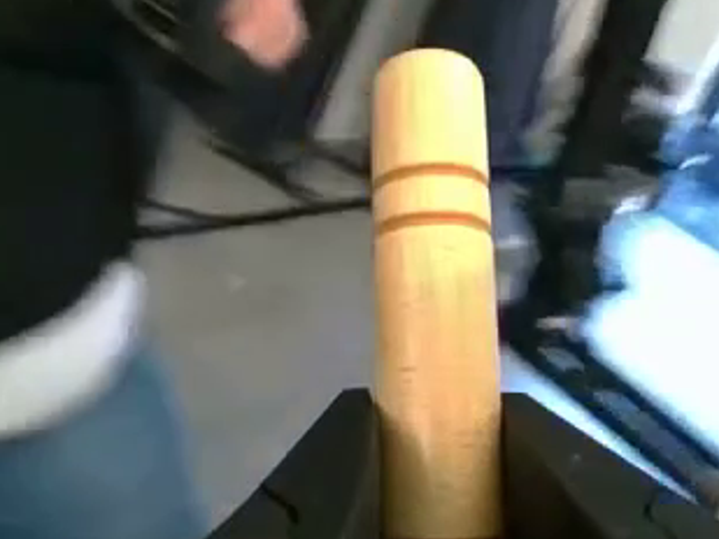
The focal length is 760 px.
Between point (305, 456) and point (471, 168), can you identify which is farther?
point (471, 168)

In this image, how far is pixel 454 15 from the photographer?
255.6 cm

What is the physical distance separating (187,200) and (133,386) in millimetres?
1623

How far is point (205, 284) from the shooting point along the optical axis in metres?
1.946

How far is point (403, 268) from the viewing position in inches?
3.90

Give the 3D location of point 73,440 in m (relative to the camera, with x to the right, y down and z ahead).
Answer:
(-0.235, 0.141, 0.618)

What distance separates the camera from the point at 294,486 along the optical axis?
0.074 meters

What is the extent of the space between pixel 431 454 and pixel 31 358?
52.5cm

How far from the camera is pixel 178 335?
174.6cm

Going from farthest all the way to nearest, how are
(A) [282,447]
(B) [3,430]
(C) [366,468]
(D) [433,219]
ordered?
(A) [282,447], (B) [3,430], (D) [433,219], (C) [366,468]

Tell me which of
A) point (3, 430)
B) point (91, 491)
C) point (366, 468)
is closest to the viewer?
point (366, 468)

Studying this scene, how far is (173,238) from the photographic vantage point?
205.4 centimetres

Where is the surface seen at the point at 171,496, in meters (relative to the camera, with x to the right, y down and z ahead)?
(-0.167, 0.202, 0.667)

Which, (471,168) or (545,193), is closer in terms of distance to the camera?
(471,168)

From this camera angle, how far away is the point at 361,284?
7.309 feet

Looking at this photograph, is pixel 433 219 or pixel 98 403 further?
pixel 98 403

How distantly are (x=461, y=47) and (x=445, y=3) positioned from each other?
0.161m

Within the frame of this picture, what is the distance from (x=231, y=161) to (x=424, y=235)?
8.237 feet

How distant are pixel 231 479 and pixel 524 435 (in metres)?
1.453

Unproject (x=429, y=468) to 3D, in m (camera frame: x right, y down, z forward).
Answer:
(0.008, 0.024, 0.091)

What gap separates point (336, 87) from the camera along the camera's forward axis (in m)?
2.637

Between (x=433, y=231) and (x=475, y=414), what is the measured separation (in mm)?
24

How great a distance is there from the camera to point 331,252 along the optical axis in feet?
7.569
